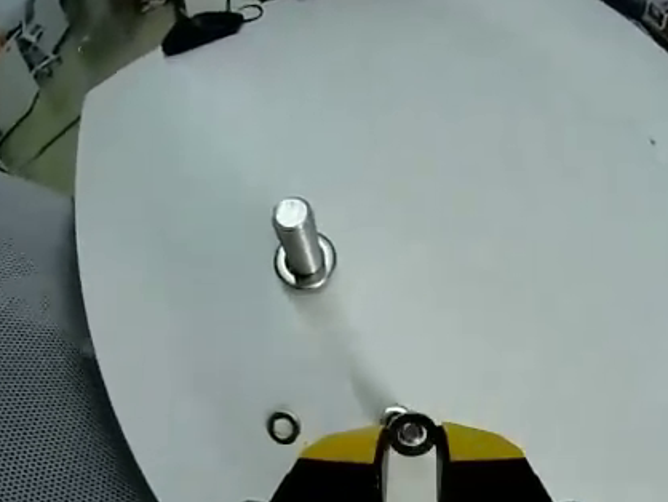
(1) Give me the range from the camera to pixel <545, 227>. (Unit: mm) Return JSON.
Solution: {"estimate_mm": 216}
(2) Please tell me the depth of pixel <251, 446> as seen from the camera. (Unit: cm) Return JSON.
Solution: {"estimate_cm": 16.8}
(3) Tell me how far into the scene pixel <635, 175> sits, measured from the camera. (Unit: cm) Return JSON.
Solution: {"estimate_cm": 23.9}
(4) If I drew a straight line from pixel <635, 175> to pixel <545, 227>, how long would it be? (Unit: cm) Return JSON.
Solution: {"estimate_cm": 16.3}
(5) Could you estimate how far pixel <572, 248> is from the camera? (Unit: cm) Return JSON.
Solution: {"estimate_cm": 20.7}
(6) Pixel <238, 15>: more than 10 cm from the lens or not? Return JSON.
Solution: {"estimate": true}
